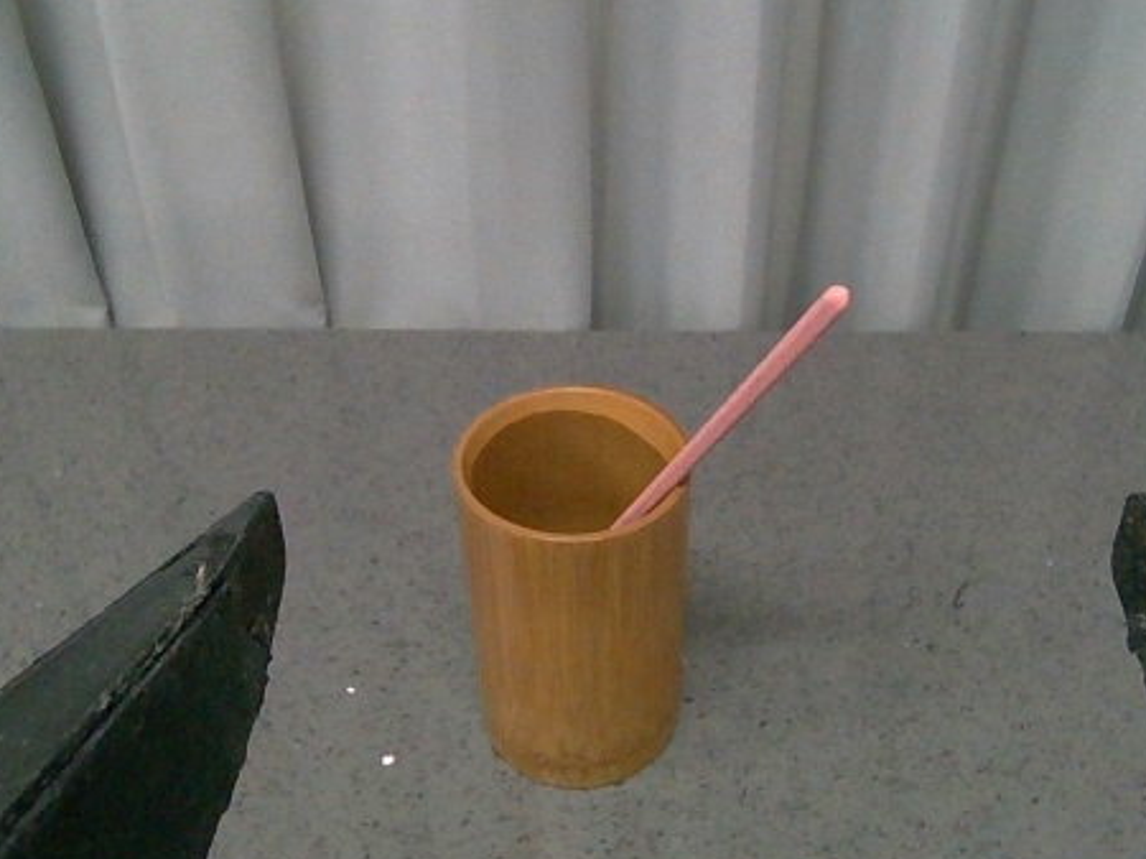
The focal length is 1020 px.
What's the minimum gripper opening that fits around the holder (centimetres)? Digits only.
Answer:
7
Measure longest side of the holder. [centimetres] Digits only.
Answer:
15
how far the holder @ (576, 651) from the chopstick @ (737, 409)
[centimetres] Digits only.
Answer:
11
